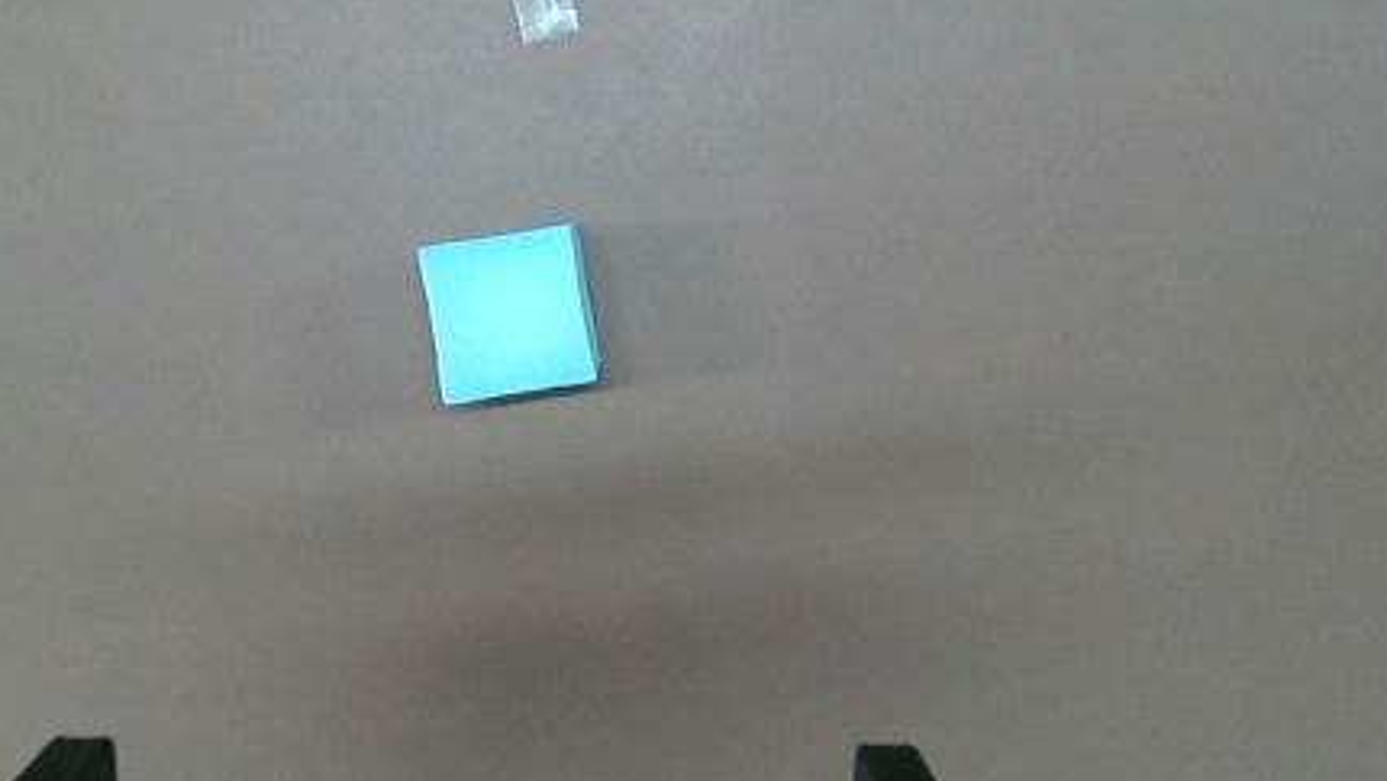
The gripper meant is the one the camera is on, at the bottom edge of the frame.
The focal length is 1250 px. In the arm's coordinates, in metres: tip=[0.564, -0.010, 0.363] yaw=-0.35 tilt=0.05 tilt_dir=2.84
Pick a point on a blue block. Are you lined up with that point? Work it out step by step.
Blue block: at (511, 311)
Going straight down, the gripper lands at: (582, 383)
Error right in the image ~ -0.026 m
Error up in the image ~ 0.029 m
Image right, in the arm's axes = (cos(yaw), sin(yaw)) = (cos(-0.35), sin(-0.35)) = (0.939, -0.343)
Image up, in the arm's axes = (-sin(yaw), cos(yaw)) = (0.343, 0.939)
Move = error right * image right + error up * image up = -0.026 * (0.939, -0.343) + 0.029 * (0.343, 0.939) = (-0.014, 0.036) m
Goal = tip + move = (0.564, -0.010) + (-0.014, 0.036) = (0.550, 0.026) m
Distance to move = sqrt((-0.014)**2 + 0.036**2) = 0.039 m
Lined up (within 0.02 m)? 0.039 >= 0.02, so no
